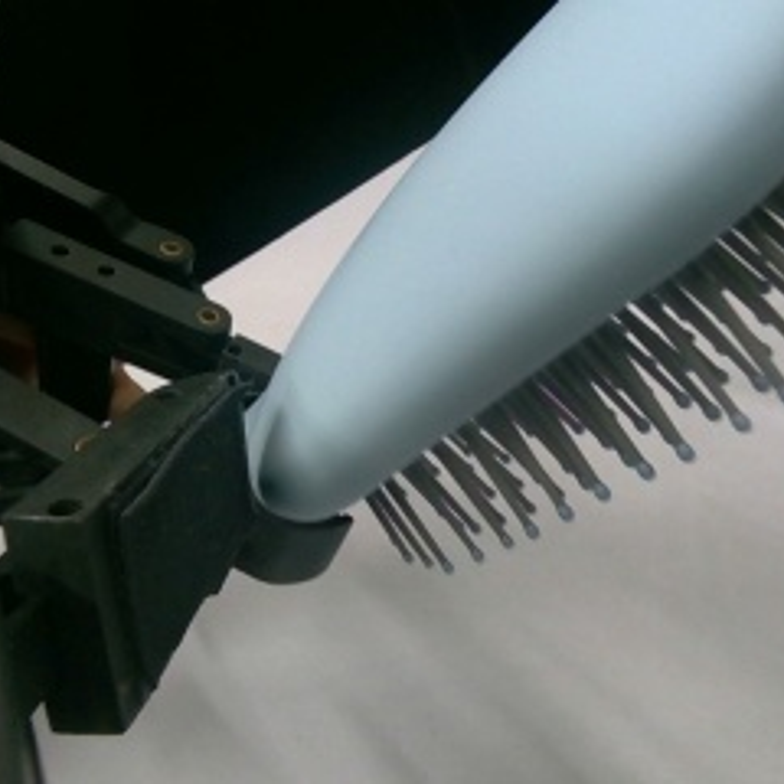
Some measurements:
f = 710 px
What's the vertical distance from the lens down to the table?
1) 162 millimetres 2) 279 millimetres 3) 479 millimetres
1
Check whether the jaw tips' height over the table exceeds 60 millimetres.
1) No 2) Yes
2
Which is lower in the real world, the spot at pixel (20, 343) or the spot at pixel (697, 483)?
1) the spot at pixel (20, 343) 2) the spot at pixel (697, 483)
2
